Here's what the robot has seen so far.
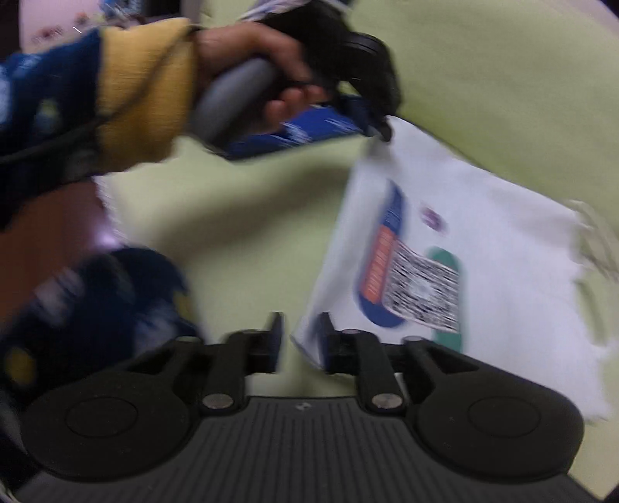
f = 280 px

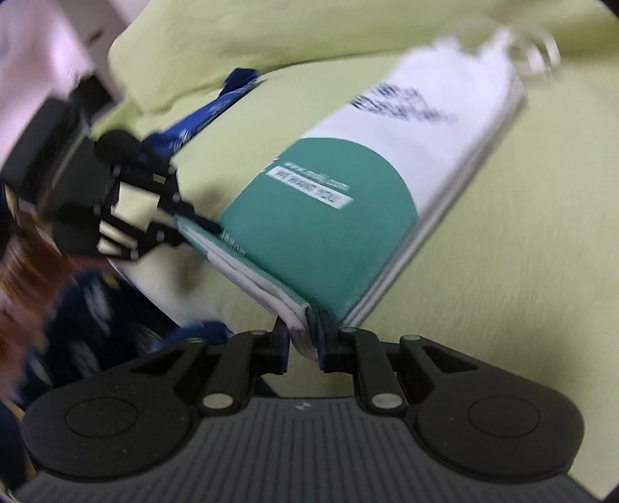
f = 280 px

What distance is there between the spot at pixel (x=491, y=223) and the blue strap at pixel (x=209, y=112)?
Approximately 59.8 cm

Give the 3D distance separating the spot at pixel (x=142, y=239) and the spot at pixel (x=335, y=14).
Approximately 52.3 cm

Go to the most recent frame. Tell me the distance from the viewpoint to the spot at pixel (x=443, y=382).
Approximately 6.1 cm

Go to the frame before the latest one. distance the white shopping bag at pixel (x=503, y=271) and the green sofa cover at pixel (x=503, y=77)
Approximately 38.3 cm

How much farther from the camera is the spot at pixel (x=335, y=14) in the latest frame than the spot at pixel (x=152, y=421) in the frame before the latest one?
37.6 cm

